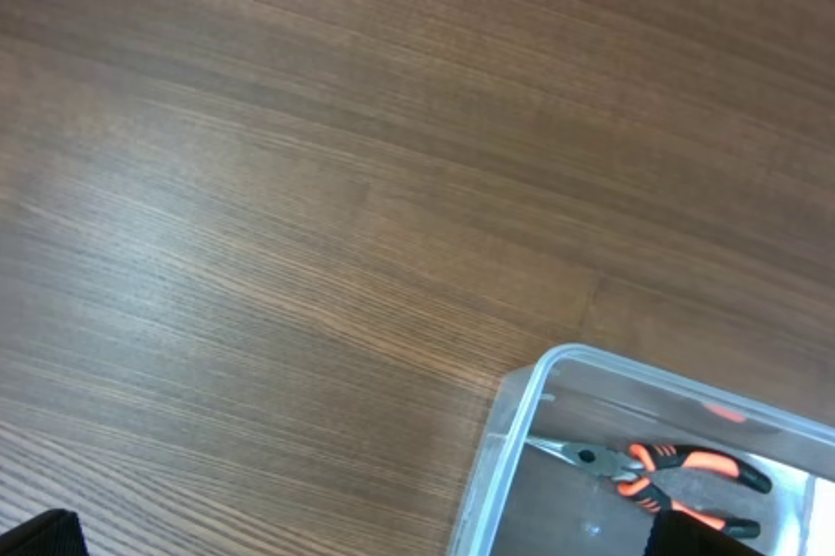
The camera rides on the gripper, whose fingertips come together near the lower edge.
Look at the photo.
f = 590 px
How much farther forward along the gripper's pointing direction is the pliers than the fingertips? Round it. Don't use digits.

Twenty-three centimetres

left or right to line up w/ the pliers?

Right

